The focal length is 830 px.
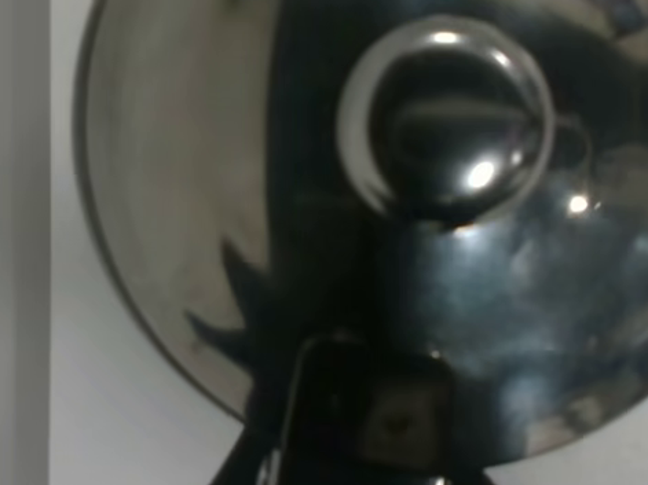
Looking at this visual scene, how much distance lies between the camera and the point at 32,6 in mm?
267

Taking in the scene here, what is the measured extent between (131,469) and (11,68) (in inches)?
5.35

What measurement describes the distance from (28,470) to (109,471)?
0.114 feet

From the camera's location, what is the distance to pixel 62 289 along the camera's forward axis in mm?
274

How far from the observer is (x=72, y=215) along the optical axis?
0.269 m

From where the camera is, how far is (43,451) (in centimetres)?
28.6

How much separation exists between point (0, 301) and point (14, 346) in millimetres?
16

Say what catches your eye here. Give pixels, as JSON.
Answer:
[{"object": "knobbed lid", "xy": [443, 117]}]

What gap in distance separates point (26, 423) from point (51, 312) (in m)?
0.042

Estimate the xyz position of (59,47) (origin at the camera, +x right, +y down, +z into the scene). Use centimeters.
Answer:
(-8.3, -6.1, 26.3)

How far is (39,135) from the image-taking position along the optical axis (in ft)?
0.894

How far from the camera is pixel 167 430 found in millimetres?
264

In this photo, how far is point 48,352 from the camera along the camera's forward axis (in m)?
0.280

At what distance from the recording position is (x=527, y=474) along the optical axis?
233 millimetres

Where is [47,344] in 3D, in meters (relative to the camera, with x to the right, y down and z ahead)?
(-0.092, 0.034, 0.280)
